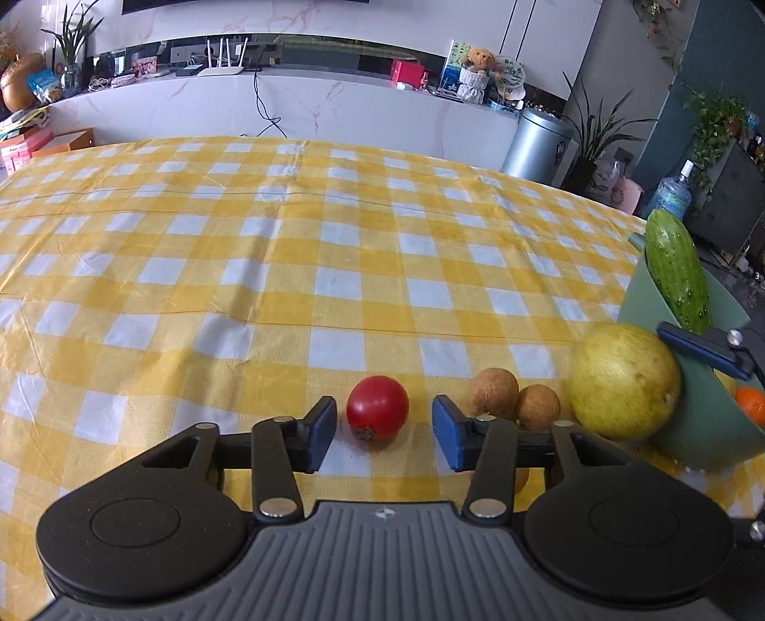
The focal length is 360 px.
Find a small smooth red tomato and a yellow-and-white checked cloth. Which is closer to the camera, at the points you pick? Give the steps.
Small smooth red tomato: pixel (378, 401), depth ≈ 15.4 cm
Yellow-and-white checked cloth: pixel (227, 281), depth ≈ 21.2 cm
Depths: 15.4 < 21.2
Closer: small smooth red tomato
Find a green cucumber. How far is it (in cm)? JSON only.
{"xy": [673, 262], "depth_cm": 15.6}
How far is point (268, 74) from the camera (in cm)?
119.7
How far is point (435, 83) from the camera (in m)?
1.49
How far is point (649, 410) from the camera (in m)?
0.13
